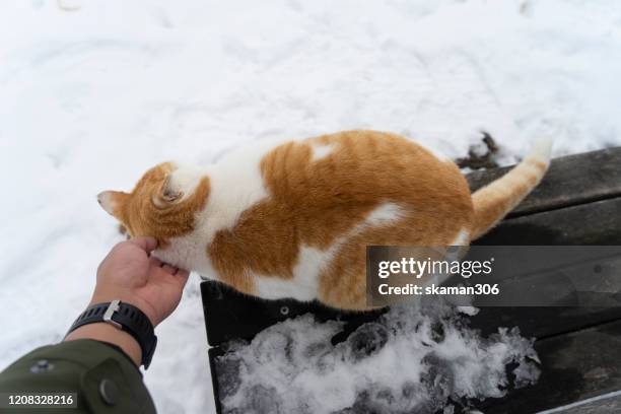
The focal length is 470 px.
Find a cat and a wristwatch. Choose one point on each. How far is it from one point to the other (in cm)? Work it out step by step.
Cat: at (314, 210), depth ≈ 46.5 cm
Wristwatch: at (123, 323), depth ≈ 44.1 cm
Gap in the image plane ≈ 20.8 cm
Depth gap = 46.5 - 44.1 = 2.4 cm
Straight-line distance = √(gap in the image plane² + depth gap²) = √(20.8² + 2.4²) = 20.9 cm
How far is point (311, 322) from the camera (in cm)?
55.6
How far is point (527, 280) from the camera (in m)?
0.559
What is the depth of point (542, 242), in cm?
58.4
